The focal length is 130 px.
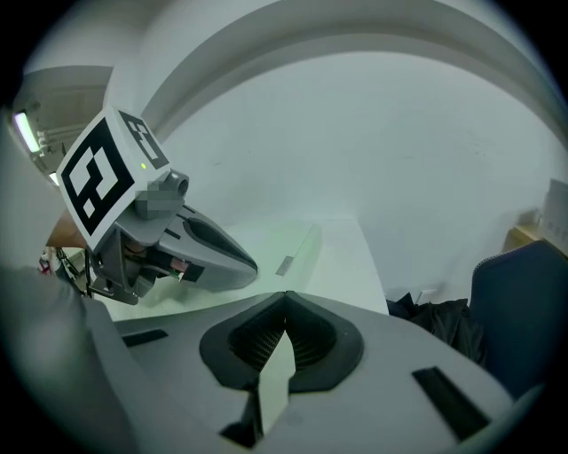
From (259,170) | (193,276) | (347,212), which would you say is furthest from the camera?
(259,170)

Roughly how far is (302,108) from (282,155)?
165 mm

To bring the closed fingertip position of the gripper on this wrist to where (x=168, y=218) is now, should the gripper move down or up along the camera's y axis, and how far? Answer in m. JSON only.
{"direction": "up", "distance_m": 0.062}

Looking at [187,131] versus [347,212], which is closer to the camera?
[347,212]

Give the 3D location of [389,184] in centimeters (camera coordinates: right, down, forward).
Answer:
(31.6, -13.0, 33.9)

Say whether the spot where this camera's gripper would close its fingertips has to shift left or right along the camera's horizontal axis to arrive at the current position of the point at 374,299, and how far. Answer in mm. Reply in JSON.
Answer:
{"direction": "right", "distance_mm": 131}

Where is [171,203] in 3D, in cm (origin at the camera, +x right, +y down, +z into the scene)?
(-11.5, -2.4, 11.1)

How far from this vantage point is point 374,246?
424mm

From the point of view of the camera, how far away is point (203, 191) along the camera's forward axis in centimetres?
59.4

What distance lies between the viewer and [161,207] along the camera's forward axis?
10.2cm

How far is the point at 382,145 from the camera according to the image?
0.303 metres

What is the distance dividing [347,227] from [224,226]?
51.2 cm

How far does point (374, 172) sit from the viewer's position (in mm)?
342

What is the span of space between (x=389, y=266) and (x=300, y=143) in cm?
54.5

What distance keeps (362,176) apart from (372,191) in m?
0.058

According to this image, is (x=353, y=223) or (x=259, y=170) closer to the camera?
(x=353, y=223)

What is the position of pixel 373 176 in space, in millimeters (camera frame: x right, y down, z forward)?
(264, -156, 347)

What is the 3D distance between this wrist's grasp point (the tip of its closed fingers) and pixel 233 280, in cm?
4.7

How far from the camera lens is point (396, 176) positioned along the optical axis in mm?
322

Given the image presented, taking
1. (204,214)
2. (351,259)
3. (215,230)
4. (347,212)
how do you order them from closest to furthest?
(215,230), (351,259), (347,212), (204,214)

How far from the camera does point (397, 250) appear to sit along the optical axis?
39.8cm

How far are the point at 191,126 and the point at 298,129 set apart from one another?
0.536 meters

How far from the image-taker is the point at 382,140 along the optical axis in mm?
297

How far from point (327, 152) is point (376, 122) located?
174 millimetres

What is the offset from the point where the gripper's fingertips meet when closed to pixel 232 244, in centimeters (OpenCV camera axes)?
(-5.4, -3.3, 4.4)

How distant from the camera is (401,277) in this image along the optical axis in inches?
16.72

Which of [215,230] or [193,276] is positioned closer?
[193,276]
